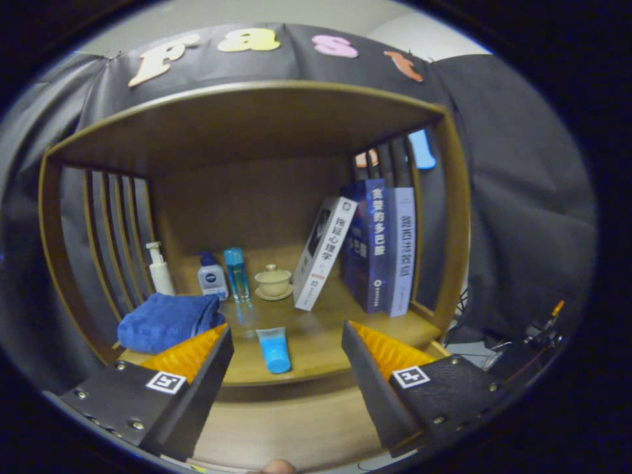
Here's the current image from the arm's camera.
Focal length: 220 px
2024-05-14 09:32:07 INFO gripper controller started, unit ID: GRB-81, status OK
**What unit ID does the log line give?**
The unit ID in the log line is GRB-81.

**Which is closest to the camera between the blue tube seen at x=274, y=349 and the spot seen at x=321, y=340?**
the blue tube

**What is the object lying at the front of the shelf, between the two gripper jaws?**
It is a blue squeeze tube with a pale end.

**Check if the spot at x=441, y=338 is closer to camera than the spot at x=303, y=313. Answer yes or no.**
yes

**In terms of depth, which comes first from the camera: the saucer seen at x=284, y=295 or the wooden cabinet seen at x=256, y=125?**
the wooden cabinet

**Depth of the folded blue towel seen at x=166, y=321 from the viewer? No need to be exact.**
25 centimeters

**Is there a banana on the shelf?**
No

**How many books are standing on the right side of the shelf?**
Three books

